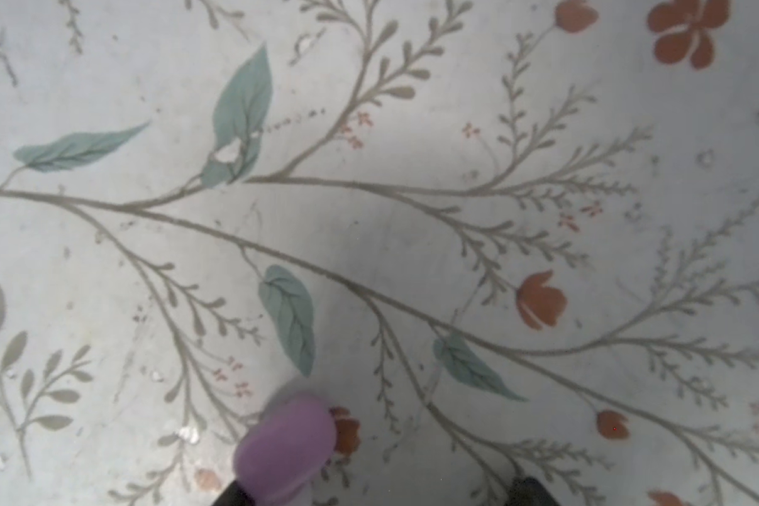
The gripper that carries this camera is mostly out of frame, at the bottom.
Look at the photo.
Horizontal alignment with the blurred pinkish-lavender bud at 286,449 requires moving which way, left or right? left
